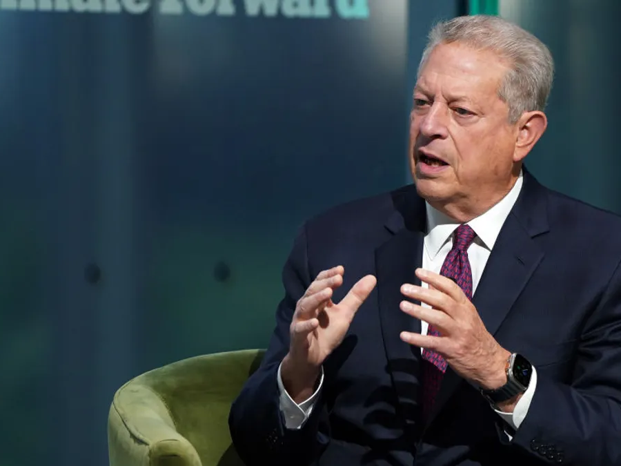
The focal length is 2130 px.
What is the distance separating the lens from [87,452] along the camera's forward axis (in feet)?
22.1

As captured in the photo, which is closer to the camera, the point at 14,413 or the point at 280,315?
the point at 280,315

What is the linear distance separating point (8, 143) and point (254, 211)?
0.79 metres

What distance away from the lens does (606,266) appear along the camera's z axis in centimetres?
435

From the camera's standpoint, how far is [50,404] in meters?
6.69

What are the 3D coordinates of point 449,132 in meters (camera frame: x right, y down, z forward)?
(0.28, -0.20, 4.37)

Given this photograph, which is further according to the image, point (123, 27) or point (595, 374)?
point (123, 27)

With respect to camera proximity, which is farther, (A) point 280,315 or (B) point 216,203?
(B) point 216,203

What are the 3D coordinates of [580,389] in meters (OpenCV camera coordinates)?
(0.54, 0.31, 4.29)

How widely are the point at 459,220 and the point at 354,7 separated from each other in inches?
82.0

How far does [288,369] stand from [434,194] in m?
0.48

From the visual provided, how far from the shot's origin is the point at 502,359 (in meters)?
3.96

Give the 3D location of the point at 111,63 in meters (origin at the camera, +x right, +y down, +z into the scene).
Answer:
(-0.61, -0.51, 6.49)

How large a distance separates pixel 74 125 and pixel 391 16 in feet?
3.40

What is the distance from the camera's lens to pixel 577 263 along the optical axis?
14.4ft

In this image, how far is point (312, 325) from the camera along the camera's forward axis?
390cm

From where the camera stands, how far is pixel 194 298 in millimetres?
6677

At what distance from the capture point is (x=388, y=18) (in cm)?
662

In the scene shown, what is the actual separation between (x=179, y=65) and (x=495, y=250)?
2.30 metres

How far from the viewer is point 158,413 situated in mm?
4627

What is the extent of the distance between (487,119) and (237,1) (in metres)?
2.23
